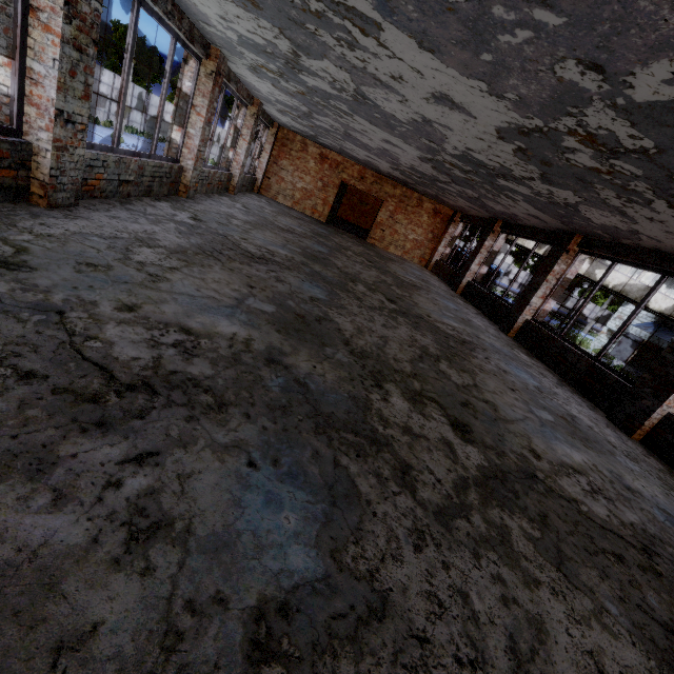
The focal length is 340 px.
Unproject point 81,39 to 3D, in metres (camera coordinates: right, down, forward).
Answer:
(-2.90, -3.38, 3.83)

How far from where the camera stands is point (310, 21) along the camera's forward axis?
157 inches

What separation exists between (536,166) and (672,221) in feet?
6.79

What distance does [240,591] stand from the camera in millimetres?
1465

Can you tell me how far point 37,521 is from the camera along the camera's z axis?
4.54 feet

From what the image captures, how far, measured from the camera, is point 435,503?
245 centimetres

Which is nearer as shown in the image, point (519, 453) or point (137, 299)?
point (137, 299)

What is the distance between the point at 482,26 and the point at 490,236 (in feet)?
38.5

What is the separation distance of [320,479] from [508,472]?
2.07 meters

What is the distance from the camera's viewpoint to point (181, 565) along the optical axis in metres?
1.46

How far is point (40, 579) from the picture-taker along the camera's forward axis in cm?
124

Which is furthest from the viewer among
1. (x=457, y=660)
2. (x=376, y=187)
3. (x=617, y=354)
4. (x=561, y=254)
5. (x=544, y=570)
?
(x=617, y=354)

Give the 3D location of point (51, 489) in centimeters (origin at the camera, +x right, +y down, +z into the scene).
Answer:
(-128, 68, 151)

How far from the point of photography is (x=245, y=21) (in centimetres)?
493

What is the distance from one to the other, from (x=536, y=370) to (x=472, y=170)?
15.4 ft

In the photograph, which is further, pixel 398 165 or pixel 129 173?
pixel 398 165

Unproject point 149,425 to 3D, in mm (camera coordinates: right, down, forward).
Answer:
(-1128, 534, 2021)

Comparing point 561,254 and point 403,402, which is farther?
point 561,254

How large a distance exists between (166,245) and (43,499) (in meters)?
4.13

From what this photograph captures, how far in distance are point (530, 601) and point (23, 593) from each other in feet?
8.28

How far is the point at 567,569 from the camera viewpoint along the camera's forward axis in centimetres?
241

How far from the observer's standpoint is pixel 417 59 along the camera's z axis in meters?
3.70

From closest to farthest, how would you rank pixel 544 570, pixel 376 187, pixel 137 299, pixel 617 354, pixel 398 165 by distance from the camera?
pixel 544 570
pixel 137 299
pixel 398 165
pixel 376 187
pixel 617 354
